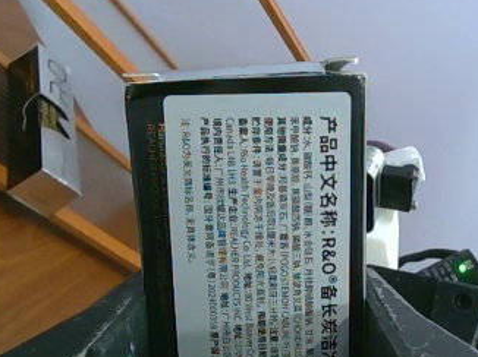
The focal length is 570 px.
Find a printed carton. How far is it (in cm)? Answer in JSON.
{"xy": [252, 268], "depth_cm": 11.3}
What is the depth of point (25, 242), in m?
0.504
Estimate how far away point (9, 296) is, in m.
0.451
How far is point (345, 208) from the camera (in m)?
0.112
